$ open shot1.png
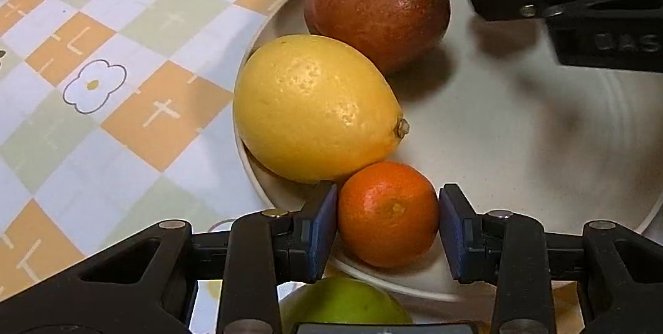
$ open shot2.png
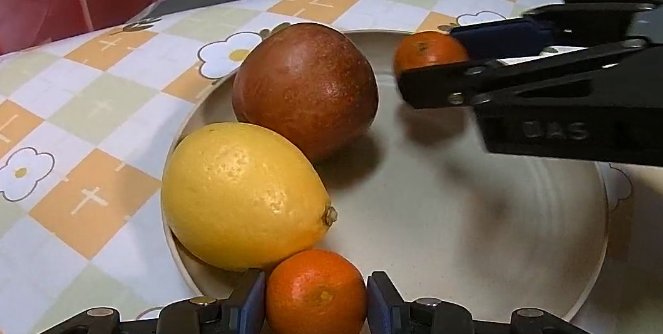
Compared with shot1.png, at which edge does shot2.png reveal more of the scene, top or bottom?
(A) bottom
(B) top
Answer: (B) top
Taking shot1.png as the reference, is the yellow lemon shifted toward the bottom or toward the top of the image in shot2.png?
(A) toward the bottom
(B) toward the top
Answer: (A) toward the bottom
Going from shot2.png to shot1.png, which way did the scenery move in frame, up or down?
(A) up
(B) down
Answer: (A) up
